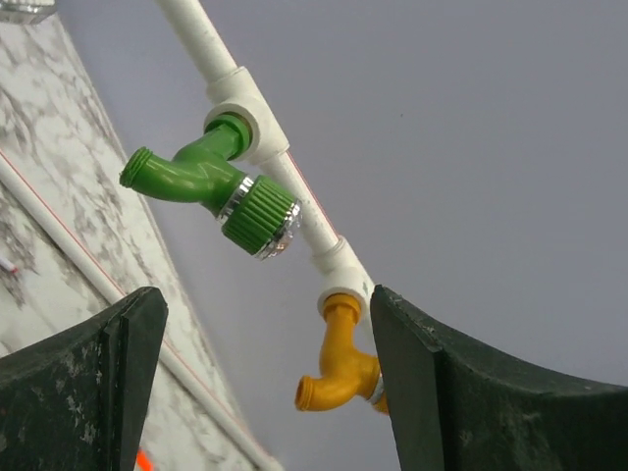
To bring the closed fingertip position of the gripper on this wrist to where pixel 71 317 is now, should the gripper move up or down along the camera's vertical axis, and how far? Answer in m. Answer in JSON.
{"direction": "down", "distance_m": 0.089}

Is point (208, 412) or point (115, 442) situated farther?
point (208, 412)

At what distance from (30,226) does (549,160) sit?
2.363ft

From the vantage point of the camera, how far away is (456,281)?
0.679 metres

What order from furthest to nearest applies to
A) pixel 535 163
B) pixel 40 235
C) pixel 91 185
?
pixel 91 185 → pixel 535 163 → pixel 40 235

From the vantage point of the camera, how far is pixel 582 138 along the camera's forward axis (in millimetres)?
611

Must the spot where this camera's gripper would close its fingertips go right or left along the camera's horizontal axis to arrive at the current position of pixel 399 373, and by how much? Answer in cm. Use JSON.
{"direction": "right", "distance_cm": 3.9}

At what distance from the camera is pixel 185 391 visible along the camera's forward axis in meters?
0.677

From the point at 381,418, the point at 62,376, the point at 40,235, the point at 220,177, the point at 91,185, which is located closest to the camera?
the point at 62,376

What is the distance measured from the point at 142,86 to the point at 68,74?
13.3 cm

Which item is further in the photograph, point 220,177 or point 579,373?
point 579,373

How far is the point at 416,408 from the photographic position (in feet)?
0.329

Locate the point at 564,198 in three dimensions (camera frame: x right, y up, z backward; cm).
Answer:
(35.2, 5.2, -62.6)

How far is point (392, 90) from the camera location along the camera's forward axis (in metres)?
0.672

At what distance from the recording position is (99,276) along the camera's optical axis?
58.3 centimetres

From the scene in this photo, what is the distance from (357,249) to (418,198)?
0.127 metres

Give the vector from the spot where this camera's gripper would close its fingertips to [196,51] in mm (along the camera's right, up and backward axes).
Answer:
(-59, 138, -120)

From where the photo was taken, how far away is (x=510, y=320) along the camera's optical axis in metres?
0.664

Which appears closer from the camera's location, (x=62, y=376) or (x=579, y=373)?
(x=62, y=376)

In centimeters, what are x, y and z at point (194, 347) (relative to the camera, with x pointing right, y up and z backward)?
(-21.5, -20.2, -75.0)

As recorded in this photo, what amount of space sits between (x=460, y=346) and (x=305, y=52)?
27.47 inches

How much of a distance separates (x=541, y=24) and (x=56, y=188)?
0.730 m

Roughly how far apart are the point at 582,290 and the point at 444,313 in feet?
0.628

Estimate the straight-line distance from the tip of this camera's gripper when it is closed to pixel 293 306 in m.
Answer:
0.617

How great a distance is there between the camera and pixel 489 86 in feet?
2.081

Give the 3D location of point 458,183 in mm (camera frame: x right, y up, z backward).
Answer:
(217, 79, -662)

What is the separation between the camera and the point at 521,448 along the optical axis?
0.059 metres
